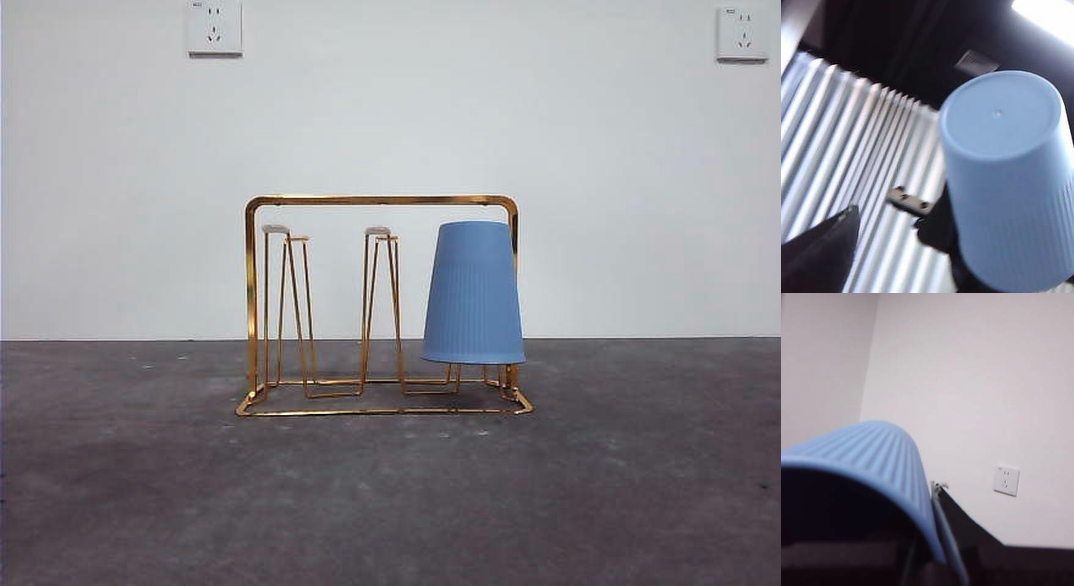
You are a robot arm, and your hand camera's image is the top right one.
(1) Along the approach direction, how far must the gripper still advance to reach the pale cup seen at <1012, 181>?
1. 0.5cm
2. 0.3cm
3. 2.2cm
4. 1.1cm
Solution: 3.
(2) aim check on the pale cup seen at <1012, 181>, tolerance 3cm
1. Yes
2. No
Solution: 1.
